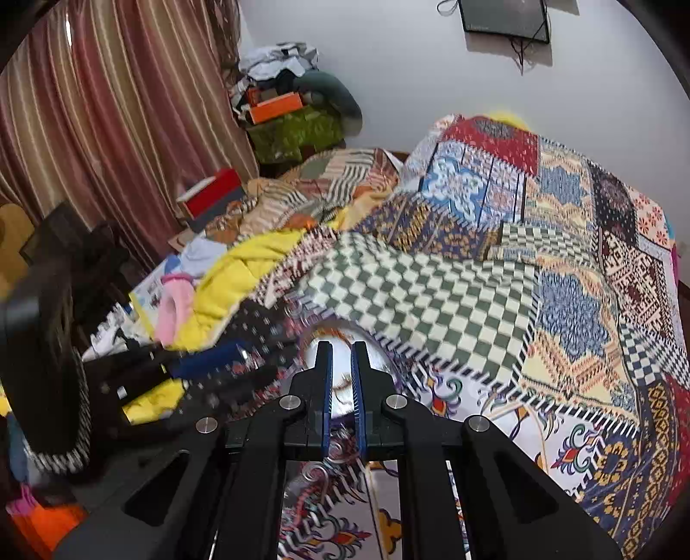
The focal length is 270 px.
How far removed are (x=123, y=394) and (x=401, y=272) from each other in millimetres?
280

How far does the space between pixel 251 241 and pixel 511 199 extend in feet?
1.658

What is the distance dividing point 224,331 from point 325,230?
0.210 metres

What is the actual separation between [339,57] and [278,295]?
1.575 m

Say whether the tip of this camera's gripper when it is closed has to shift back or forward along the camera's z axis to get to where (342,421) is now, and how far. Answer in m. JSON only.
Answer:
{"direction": "forward", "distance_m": 0.061}

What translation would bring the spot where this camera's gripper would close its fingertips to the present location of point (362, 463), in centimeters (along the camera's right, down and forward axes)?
(2.0, 10.5, 4.8)

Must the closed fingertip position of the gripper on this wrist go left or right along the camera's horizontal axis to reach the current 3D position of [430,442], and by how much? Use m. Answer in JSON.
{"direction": "right", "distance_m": 0.023}

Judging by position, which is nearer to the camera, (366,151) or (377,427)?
(377,427)

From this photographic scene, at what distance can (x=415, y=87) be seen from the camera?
107.5 cm

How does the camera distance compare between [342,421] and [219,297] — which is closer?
[342,421]

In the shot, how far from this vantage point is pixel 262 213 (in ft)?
2.508

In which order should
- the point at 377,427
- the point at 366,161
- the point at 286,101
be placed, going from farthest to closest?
1. the point at 286,101
2. the point at 366,161
3. the point at 377,427

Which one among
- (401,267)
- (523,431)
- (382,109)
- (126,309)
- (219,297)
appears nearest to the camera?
(523,431)

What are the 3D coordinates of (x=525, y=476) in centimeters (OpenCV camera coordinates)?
(4.6, 4.6, 3.9)

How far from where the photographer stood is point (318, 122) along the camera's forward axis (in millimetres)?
1347

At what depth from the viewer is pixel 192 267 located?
67.6 centimetres

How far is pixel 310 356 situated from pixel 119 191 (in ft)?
5.213

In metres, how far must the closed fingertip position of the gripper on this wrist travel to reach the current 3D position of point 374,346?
0.101

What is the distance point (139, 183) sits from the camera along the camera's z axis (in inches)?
45.33

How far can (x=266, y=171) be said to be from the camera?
163.0 centimetres

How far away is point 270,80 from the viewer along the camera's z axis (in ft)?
3.633

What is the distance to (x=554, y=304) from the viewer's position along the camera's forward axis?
21.2cm

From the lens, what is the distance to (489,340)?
0.662 ft

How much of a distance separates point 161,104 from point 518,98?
193.1 centimetres

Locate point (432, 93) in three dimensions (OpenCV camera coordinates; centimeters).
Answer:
(49.9, -98.8, 104.8)

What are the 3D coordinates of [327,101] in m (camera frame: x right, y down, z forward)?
(-0.047, -1.060, 1.276)
